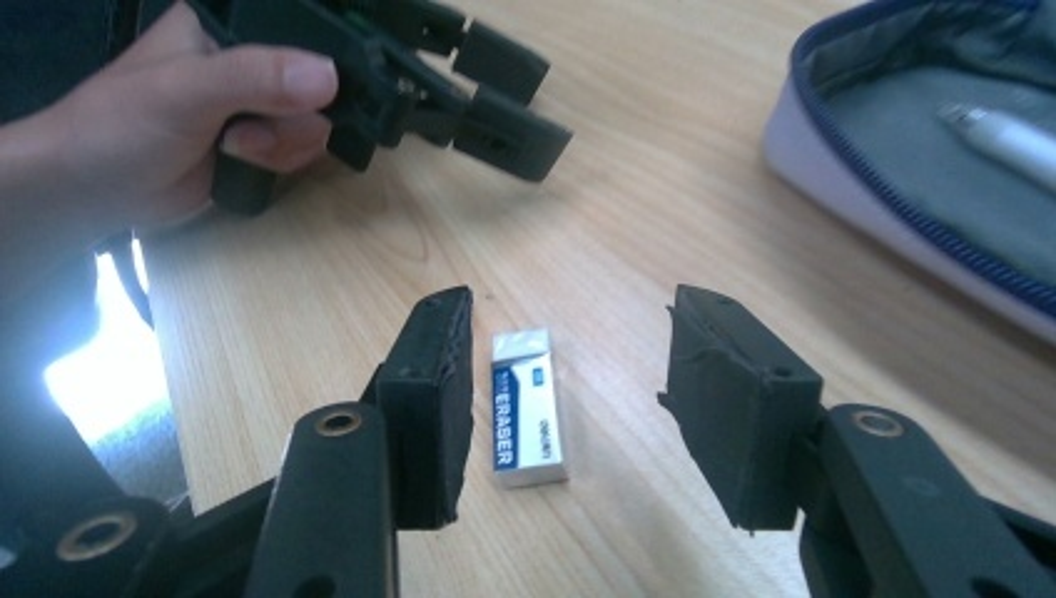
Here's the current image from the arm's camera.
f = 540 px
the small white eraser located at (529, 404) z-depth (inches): 6
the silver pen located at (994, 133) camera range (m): 0.17
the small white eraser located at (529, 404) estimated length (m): 0.04
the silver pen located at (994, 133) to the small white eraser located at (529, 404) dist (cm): 17
